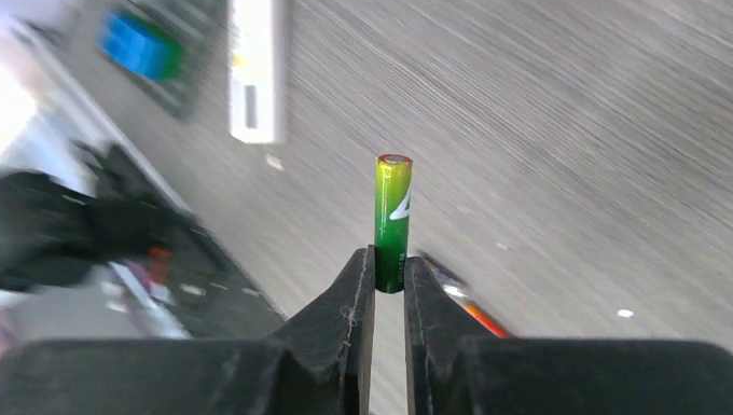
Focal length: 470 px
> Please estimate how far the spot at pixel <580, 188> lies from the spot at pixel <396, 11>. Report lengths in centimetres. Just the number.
17.0
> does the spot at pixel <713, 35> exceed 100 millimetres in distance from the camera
yes
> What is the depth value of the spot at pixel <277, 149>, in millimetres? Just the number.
385
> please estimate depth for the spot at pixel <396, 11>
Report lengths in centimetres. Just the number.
31.7
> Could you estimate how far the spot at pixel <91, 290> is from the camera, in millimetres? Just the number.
552
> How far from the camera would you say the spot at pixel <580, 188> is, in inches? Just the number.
10.4
